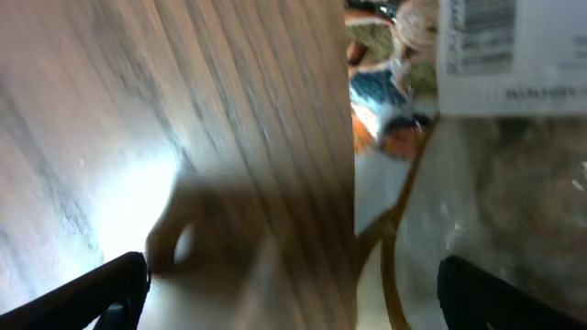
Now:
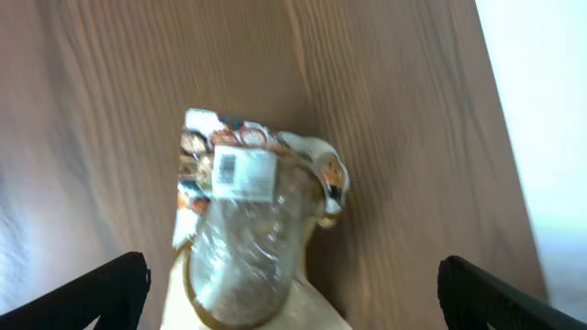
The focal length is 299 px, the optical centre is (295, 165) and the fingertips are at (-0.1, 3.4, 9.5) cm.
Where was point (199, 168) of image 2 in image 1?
[397, 41]
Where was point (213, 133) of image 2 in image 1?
out of view
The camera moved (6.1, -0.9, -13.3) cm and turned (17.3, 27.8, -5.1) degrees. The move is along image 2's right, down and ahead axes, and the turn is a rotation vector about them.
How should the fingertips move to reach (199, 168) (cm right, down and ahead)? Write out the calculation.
Same point in image 1: (397, 41)
Lens distortion: small
Without the rotation = (397, 41) rotated by (-17.3, -27.8, 5.1) degrees = (251, 144)
Parallax in x = 251 - 199 = 52 px
Pixels from centre = 251 - 295 = -44 px
Depth = (focal length × move right - pixels from centre × move ahead) / parallax = (299 × 6.1 - (-44) × (-13.3)) / 52 = (1823.9 - 585.2) / 52 = 1238.7 / 52 = 23.8 cm
Right of the camera = (x - centre x) × depth / focal length = (199 - 295) × 23.8 / 299 = -7.6 cm
Down from the camera = (y - centre y) × depth / focal length = (168 - 165) × 23.8 / 299 = 0.2 cm
From the fingertips = (right, down, depth) - fingertips = (-7.6, 0.2, 23.8) - (-0.1, 3.4, 9.5) = (-7.5, -3.2, 14.3) cm
Between the fingers? no
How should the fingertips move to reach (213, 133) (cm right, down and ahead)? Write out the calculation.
Same point in image 1: out of view, so can't triangulate
Estimated depth ≈ 24.3 cm
Right of the camera = (x - centre x) × depth / focal length = (213 - 295) × 24.3 / 299 = -6.7 cm
Down from the camera = (y - centre y) × depth / focal length = (133 - 165) × 24.3 / 299 = -2.6 cm
From the fingertips = (right, down, depth) - fingertips = (-6.7, -2.6, 24.3) - (-0.1, 3.4, 9.5) = (-6.6, -6.0, 14.8) cm
Between the fingers? no
